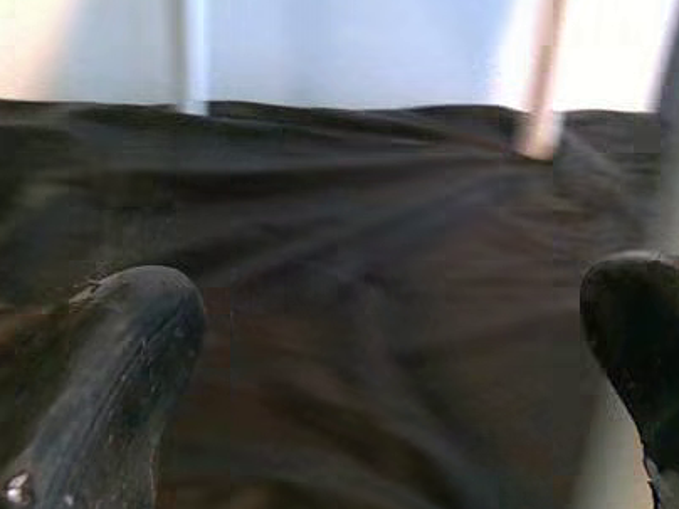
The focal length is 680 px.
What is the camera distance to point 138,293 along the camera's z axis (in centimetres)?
8.3

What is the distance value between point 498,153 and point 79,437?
68.7cm

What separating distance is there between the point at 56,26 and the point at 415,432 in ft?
1.877

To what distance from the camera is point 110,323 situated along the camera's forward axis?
76 mm

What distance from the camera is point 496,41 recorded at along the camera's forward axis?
0.749 m

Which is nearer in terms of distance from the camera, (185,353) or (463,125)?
(185,353)

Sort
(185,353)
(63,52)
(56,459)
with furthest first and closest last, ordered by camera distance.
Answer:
(63,52) > (185,353) > (56,459)

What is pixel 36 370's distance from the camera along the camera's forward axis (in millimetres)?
68

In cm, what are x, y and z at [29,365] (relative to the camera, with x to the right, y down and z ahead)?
(-3.1, 1.1, 6.9)

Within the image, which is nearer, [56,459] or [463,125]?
[56,459]

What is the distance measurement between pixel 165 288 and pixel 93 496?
0.091 ft

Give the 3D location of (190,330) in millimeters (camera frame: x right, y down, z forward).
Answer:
(-20, 10, 92)

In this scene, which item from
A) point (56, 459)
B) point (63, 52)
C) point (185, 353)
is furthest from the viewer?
point (63, 52)

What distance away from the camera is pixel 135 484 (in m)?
0.077

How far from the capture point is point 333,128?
723mm

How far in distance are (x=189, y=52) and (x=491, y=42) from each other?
332 millimetres

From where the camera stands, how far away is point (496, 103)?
0.780 metres

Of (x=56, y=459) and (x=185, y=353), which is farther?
(x=185, y=353)

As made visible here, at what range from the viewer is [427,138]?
72.8 cm

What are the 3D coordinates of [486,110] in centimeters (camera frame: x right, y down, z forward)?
(16.8, -16.6, 76.9)

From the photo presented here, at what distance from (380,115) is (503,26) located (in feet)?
0.552

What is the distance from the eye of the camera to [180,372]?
8.9 cm

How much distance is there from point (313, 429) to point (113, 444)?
239mm
